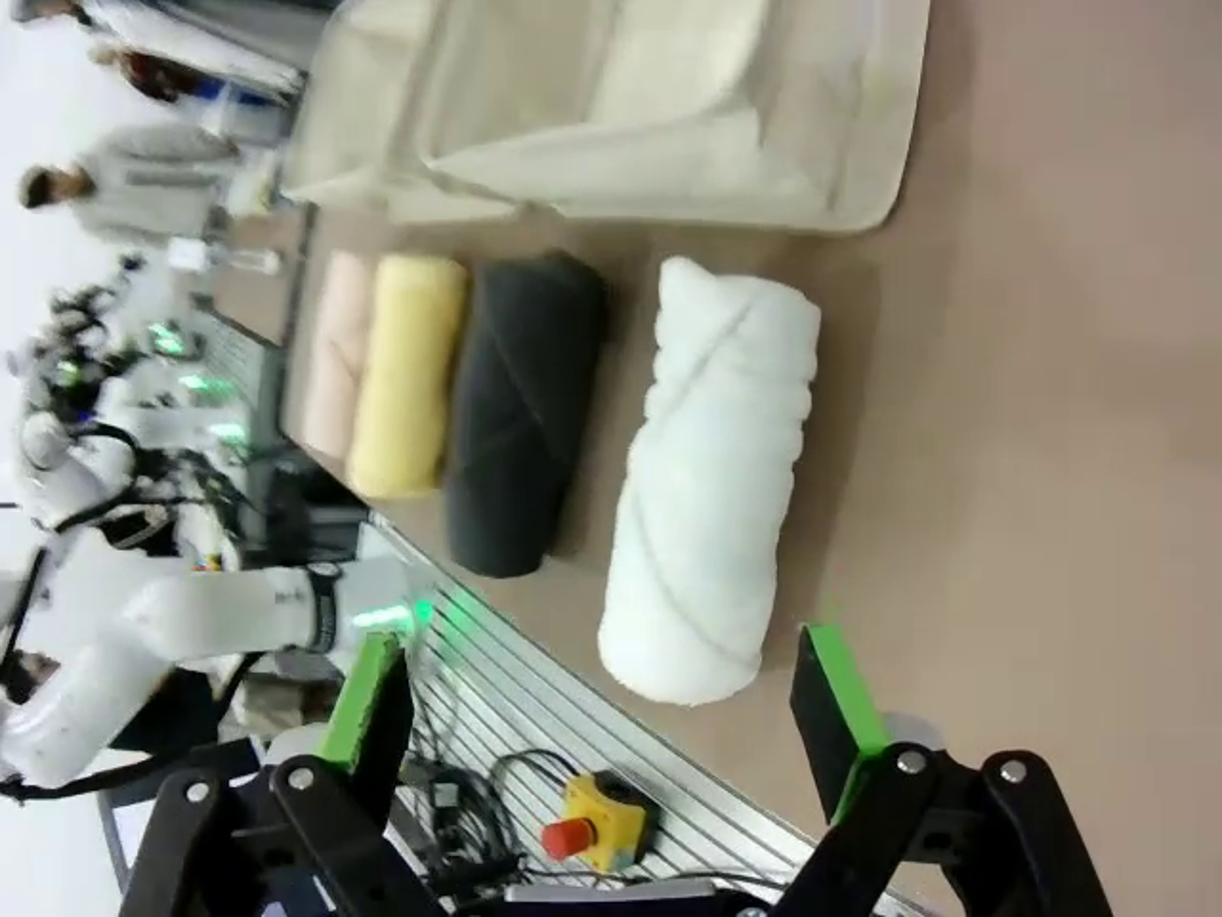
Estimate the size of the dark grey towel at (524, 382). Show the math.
Physical size ≈ 21.2 cm
Opposite edges: (489, 576), (549, 253)
Size in pixels = √((549 - 489)² + (576 - 253)²) = 329 px
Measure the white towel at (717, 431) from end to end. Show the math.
Physical size ≈ 20.3 cm
Opposite edges: (668, 702), (746, 278)
Size in pixels = √((746 - 668)² + (702 - 278)²) = 431 px
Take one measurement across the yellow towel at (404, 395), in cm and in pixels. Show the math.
Physical size ≈ 20.9 cm
Opposite edges: (389, 497), (425, 257)
Size in pixels = √((425 - 389)² + (497 - 257)²) = 243 px
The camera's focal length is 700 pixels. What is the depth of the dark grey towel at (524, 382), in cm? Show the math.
Distance from the camera = focal length × physical size / size in pixels = 700 × 21.2 / 329 = 45.1 cm
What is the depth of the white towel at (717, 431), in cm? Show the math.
Distance from the camera = focal length × physical size / size in pixels = 700 × 20.3 / 431 = 33.0 cm
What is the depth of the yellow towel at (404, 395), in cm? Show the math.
Distance from the camera = focal length × physical size / size in pixels = 700 × 20.9 / 243 = 60.2 cm
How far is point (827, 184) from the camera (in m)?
0.29
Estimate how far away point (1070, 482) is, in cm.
25.2
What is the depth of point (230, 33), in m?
1.27
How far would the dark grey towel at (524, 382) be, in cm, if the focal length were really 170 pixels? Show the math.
Distance from the camera = focal length × physical size / size in pixels = 170 × 21.2 / 329 = 11.0 cm
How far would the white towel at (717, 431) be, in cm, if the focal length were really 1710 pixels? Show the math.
Distance from the camera = focal length × physical size / size in pixels = 1710 × 20.3 / 431 = 80.5 cm
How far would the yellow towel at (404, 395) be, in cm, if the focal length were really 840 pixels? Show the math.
Distance from the camera = focal length × physical size / size in pixels = 840 × 20.9 / 243 = 72.2 cm
